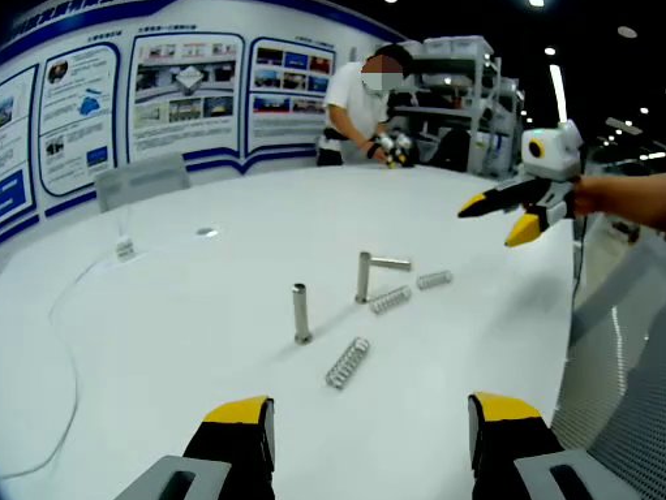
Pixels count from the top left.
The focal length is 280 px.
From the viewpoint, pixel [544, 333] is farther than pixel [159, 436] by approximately 3.9 inches.
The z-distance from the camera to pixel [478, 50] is 62.5 inches.
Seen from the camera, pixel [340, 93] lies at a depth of 53.0 inches.
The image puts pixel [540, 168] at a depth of 10.8 inches.
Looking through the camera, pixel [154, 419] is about 6.0 inches away.
